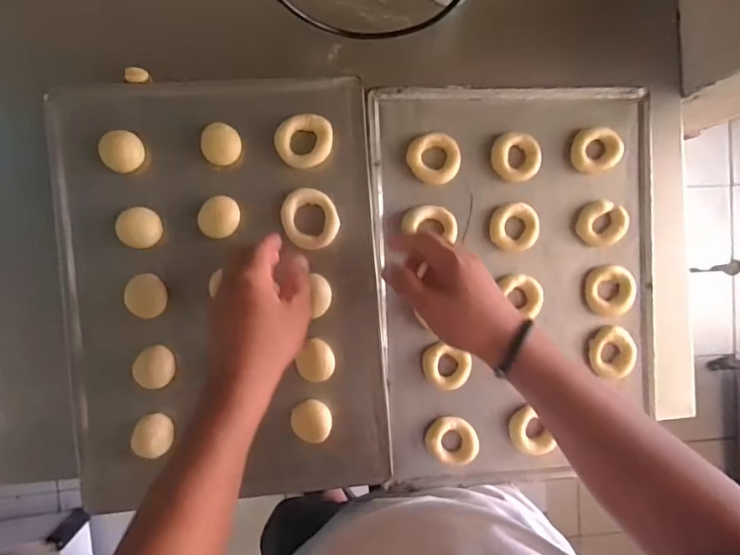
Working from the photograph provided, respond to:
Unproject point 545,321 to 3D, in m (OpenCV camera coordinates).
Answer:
(0.204, 0.051, 0.567)

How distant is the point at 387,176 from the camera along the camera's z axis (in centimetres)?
55.5

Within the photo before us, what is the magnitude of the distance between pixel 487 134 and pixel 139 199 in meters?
0.390

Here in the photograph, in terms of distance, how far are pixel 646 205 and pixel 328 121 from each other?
37.8 centimetres

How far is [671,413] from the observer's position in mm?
604

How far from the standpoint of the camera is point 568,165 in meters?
0.568

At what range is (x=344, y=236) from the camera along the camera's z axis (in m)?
0.528

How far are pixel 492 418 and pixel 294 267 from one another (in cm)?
28.8

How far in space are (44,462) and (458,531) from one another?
1.678 feet

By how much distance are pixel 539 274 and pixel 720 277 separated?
151.0cm

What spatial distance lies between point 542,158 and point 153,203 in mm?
432

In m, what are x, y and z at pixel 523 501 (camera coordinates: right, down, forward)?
(0.174, 0.255, 0.554)

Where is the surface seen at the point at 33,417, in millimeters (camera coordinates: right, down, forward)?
(-405, 170, 589)

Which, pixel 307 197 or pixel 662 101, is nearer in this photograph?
pixel 307 197

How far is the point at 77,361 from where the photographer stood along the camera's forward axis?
51.2 centimetres

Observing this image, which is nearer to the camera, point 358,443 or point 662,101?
point 358,443

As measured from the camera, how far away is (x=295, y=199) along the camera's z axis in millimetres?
528

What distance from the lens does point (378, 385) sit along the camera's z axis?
0.542 metres

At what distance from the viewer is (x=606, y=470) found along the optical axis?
383mm

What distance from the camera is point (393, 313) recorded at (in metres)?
0.552
